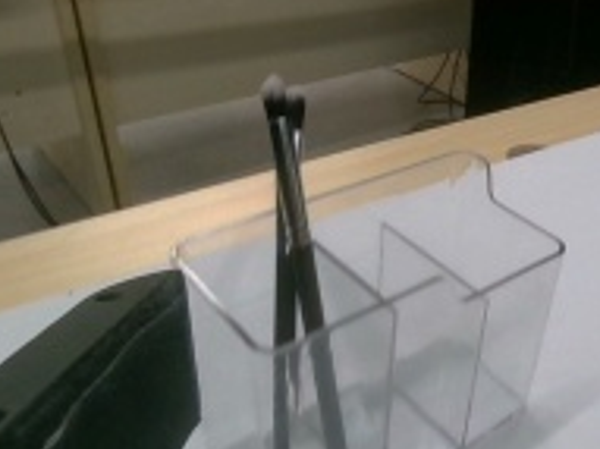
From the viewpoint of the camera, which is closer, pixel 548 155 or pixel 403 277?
pixel 403 277

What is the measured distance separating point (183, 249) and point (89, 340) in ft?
0.463

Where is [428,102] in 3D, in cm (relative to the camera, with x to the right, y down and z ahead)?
(42.8, -40.5, 222.5)

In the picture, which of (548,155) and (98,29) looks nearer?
(548,155)

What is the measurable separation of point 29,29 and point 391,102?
1.184 metres

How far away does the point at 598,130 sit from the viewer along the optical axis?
569mm

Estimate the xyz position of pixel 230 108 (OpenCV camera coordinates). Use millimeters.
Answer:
(-192, -342, 2099)

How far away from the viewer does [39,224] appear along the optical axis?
5.356 ft

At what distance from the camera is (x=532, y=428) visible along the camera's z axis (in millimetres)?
273

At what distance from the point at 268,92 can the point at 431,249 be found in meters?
0.102

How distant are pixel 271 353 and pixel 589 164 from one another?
1.227 feet

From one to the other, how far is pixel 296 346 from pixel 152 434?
0.311 ft

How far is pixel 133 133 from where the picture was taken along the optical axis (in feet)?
6.413

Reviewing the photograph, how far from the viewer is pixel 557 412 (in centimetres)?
28.0

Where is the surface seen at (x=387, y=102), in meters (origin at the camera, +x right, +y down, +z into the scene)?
(0.293, -0.400, 2.226)

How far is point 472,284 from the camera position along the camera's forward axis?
27.6cm

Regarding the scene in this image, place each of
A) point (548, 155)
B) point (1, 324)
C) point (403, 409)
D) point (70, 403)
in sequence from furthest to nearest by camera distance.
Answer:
point (548, 155), point (1, 324), point (403, 409), point (70, 403)

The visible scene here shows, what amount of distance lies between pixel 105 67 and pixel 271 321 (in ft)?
4.246

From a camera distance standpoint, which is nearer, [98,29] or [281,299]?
[281,299]

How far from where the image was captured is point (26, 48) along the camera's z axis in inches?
52.82

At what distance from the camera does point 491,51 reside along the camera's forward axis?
1.431 m

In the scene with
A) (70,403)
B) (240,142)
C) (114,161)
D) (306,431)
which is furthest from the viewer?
(240,142)

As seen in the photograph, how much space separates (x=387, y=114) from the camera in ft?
7.068
